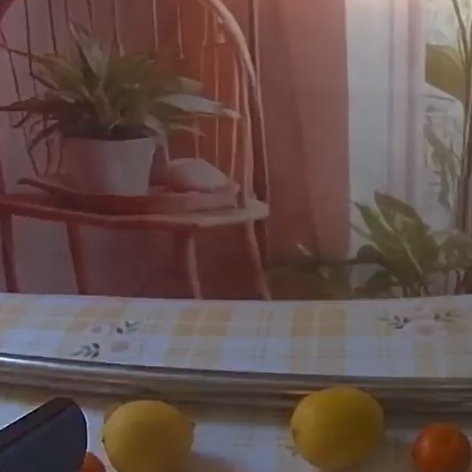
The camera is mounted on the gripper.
Side to side, the width of the small yellow-green round fruit at x=334, y=424 is about 6.0 centimetres.
Seen from the camera, the small yellow-green round fruit at x=334, y=424 lies at a depth of 41.6 centimetres.
